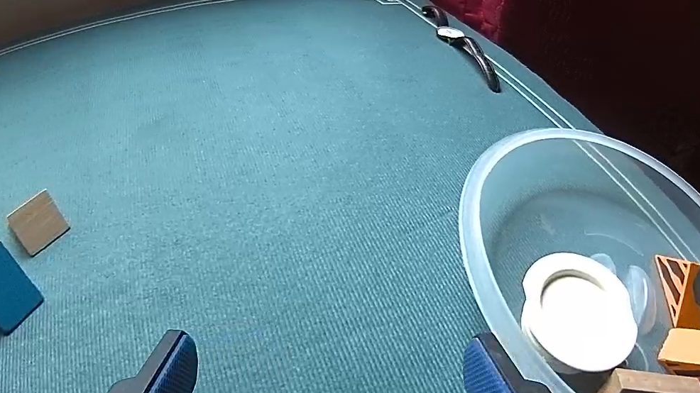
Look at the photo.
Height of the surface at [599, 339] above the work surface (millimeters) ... 23
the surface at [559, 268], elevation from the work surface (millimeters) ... 24
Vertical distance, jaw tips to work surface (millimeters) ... 57
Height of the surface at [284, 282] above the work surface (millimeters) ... 0
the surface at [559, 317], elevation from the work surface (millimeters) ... 20
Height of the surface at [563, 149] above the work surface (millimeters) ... 26
